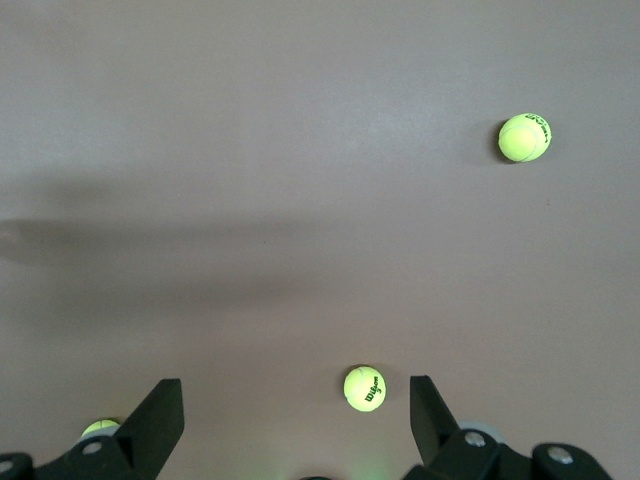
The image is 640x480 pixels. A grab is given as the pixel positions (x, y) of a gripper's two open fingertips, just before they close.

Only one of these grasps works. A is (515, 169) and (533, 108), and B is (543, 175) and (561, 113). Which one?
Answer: A

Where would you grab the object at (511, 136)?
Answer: [[519, 107], [520, 168]]

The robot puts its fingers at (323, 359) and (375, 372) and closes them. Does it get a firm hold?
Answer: No

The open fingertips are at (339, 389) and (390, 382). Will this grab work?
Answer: Yes

